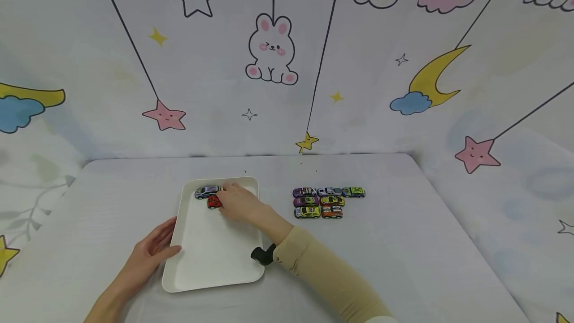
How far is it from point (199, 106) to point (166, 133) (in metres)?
0.14

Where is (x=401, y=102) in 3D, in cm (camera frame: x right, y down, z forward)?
(30.5, -17.1, 55.5)

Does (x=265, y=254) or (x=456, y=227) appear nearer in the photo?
(x=265, y=254)

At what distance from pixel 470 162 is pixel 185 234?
70.7 centimetres

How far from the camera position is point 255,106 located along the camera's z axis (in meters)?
0.54

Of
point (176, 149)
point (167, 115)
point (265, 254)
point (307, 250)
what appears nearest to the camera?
point (307, 250)

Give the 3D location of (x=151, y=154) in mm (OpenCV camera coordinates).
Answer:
(-397, -23, 627)

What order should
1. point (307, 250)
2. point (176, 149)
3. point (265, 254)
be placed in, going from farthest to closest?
point (176, 149) > point (265, 254) > point (307, 250)

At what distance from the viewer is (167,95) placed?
0.48m

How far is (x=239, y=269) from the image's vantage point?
1.413 feet

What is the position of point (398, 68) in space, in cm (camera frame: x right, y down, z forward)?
(25.8, -23.5, 47.9)

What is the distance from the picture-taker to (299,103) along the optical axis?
0.54m

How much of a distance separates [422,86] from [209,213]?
2.053 feet

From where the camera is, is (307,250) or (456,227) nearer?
(307,250)

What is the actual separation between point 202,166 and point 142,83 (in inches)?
11.15

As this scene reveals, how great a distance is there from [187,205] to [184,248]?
4.47 inches

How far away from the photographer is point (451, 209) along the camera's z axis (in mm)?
566

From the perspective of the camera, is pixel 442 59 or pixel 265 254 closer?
pixel 265 254

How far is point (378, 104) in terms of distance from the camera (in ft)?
1.83

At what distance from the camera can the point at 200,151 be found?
634 mm

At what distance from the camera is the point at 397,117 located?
0.60 m

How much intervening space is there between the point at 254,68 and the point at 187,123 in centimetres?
23.7

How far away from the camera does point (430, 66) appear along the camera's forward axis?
475 millimetres
